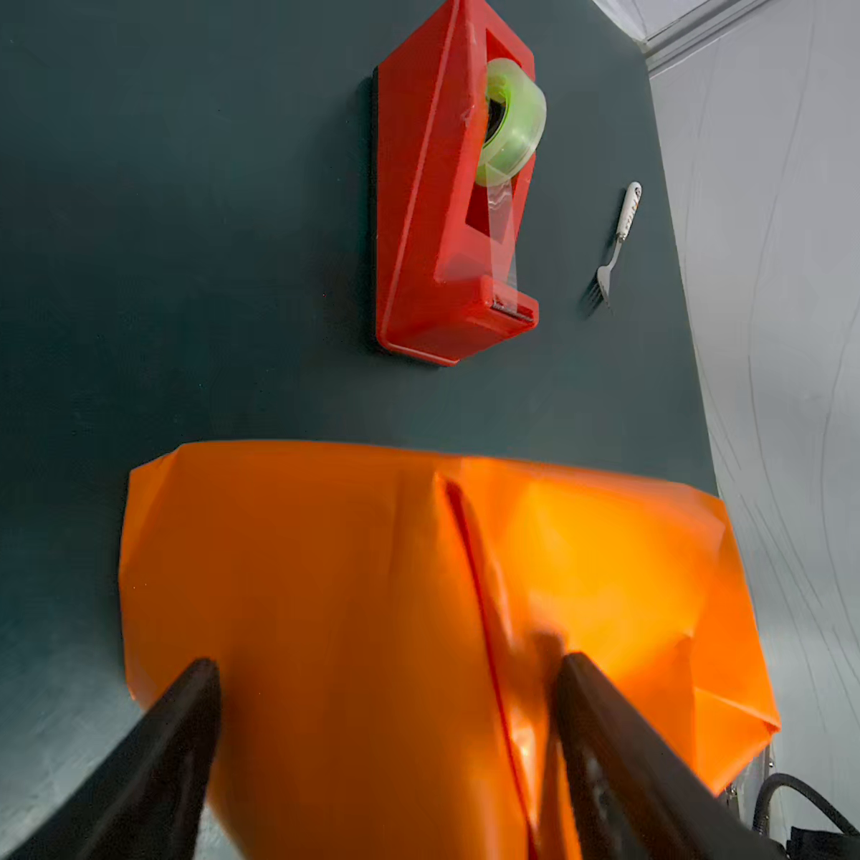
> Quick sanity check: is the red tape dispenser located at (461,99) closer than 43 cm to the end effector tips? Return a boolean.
true
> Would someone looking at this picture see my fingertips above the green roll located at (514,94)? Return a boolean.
false
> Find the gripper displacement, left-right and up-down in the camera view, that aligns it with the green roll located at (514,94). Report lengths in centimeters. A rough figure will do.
6 right and 11 up
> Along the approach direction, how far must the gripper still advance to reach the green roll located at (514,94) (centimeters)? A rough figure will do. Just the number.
19
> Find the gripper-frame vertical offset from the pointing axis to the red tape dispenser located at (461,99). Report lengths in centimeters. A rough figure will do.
11 up
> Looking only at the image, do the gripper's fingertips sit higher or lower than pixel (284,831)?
higher
